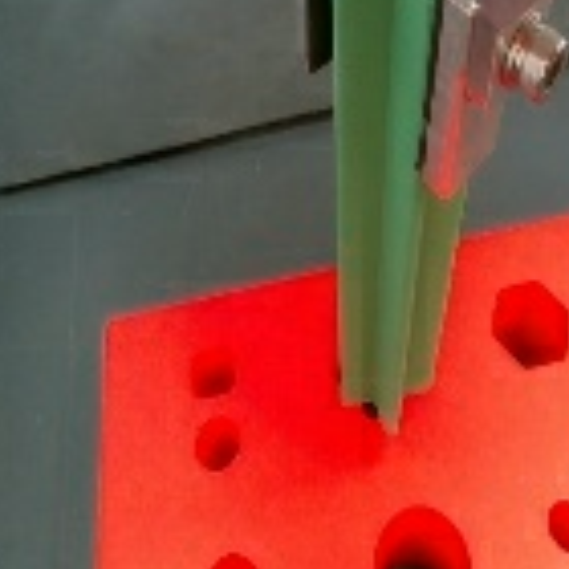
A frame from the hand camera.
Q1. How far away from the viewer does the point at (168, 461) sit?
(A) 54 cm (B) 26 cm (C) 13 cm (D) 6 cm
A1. (B)

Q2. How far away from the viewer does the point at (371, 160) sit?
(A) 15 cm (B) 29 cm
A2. (A)

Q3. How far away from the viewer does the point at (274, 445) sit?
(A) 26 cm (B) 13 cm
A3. (A)

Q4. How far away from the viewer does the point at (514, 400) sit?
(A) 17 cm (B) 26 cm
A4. (B)

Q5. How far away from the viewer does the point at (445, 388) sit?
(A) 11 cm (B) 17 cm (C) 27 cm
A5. (C)

